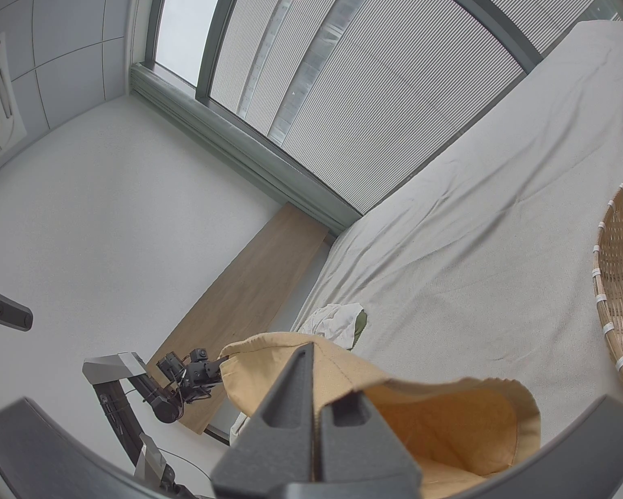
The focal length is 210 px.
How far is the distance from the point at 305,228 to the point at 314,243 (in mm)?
136

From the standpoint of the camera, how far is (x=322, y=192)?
55.83 inches

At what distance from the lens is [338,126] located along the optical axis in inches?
45.48

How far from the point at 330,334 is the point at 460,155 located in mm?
826

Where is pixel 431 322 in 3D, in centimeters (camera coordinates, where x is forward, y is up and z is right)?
(38.3, -15.2, 24.3)

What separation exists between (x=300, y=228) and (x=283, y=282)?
437 mm

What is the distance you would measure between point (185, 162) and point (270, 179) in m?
0.694

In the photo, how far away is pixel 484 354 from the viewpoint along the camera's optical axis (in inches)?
9.53

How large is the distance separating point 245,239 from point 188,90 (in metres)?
1.382

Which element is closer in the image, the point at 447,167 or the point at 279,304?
the point at 447,167

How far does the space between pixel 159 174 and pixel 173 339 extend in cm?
112.4

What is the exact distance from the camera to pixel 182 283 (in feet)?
3.505

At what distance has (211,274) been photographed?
1.166 m

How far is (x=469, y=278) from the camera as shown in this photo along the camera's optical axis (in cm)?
35.7

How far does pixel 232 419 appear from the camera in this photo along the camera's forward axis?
838 millimetres

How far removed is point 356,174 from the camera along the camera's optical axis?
52.04 inches

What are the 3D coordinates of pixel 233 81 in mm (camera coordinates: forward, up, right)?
(1212, 1221, -584)

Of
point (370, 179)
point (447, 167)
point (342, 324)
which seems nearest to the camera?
point (342, 324)

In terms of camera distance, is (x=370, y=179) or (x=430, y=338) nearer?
(x=430, y=338)

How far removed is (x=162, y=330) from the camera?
0.919 metres

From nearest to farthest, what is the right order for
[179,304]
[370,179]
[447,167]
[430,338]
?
[430,338] < [447,167] < [179,304] < [370,179]

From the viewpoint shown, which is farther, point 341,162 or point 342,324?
point 341,162

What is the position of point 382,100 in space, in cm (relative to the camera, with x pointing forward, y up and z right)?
(93.9, 79.5, 38.2)
